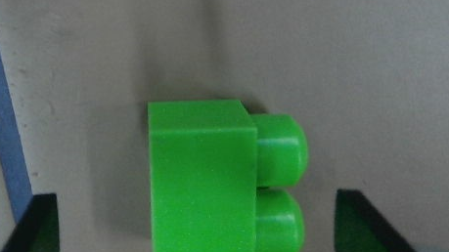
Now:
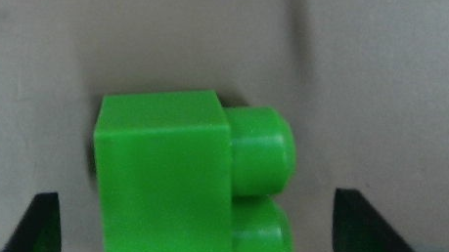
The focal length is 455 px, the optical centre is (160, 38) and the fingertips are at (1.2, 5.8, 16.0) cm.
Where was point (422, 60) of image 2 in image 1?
[410, 78]
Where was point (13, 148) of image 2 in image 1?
[70, 145]
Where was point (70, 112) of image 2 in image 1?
[120, 115]
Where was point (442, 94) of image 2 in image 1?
[427, 106]
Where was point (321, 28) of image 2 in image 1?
[328, 50]
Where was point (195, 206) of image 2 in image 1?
[227, 193]
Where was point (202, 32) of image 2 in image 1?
[232, 51]
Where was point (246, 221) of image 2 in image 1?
[266, 208]
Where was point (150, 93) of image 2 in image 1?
[186, 100]
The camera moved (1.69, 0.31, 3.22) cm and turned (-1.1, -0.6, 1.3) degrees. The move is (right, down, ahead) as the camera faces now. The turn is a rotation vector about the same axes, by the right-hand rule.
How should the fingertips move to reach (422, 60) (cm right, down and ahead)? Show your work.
Match in image 1: (410, 78)
Lens distortion: small
With the camera's turn undone = (410, 78) rotated by (1.1, 0.6, -1.3) degrees = (417, 64)
Parallax in x = 417 - 422 = -5 px, too small to triangulate
Depth ≈ 15.6 cm
Right of the camera = (x - centre x) · depth / focal length = (422 - 160) · 15.6 / 455 = 9.0 cm
Down from the camera = (y - centre y) · depth / focal length = (60 - 38) · 15.6 / 455 = 0.8 cm
Offset = (right, down, depth) - fingertips = (9.0, 0.8, 15.6) - (1.2, 5.8, 16.0) = (7.8, -5.0, -0.4) cm
Between the fingers? no
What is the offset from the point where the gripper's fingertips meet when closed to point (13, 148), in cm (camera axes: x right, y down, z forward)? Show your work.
Match in image 1: (70, 145)
Lens distortion: small
With the camera's turn undone = (70, 145) rotated by (1.1, 0.6, -1.3) degrees = (78, 138)
Parallax in x = 78 - 13 = 65 px
Pixels from centre = 78 - 160 = -82 px
Depth = (focal length · move right - pixels from centre · move ahead) / parallax = (455 · 1.69 - (-82) · 3.22) / 65 = (768.95 - (-264.04)) / 65 = 1032.99 / 65 = 15.9 cm
Right of the camera = (x - centre x) · depth / focal length = (13 - 160) · 15.9 / 455 = -5.1 cm
Down from the camera = (y - centre y) · depth / focal length = (148 - 38) · 15.9 / 455 = 3.8 cm
Offset = (right, down, depth) - fingertips = (-5.1, 3.8, 15.9) - (1.2, 5.8, 16.0) = (-6.3, -2.0, -0.1) cm
Between the fingers? no
